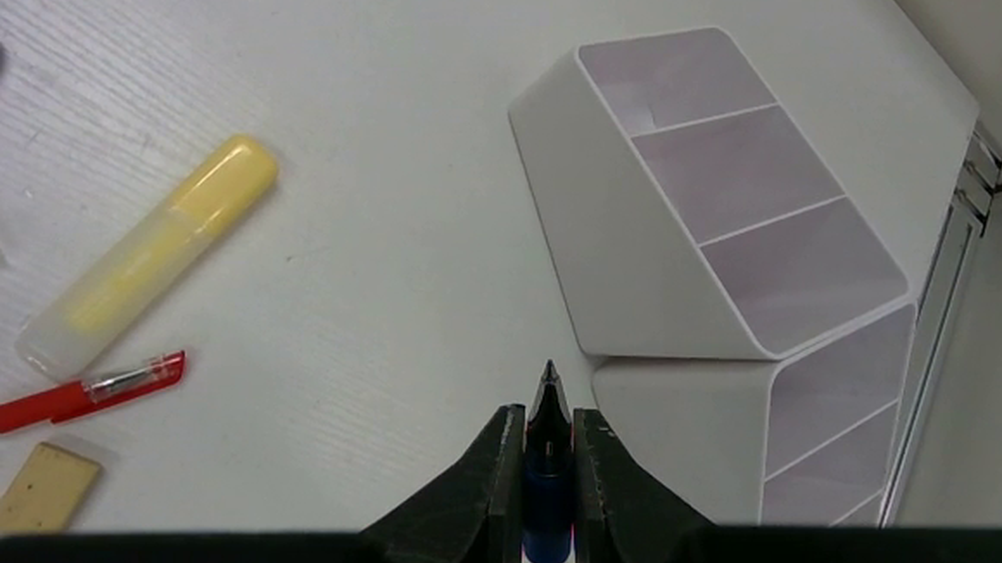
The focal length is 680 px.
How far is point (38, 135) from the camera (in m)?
0.257
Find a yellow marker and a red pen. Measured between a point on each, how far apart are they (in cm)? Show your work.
Yellow marker: at (97, 308), depth ≈ 25.2 cm
Red pen: at (75, 399), depth ≈ 25.2 cm
Gap in the image plane ≈ 3.5 cm
Depth gap = 25.2 - 25.2 = 0.0 cm
Distance = √(gap in the image plane² + depth gap²) = √(3.5² + 0.0²) = 3.5 cm
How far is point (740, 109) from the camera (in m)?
0.331
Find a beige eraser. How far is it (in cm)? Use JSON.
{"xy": [56, 477], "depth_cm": 24.5}
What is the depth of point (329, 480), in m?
0.301
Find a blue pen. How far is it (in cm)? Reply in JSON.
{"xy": [550, 477], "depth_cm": 12.7}
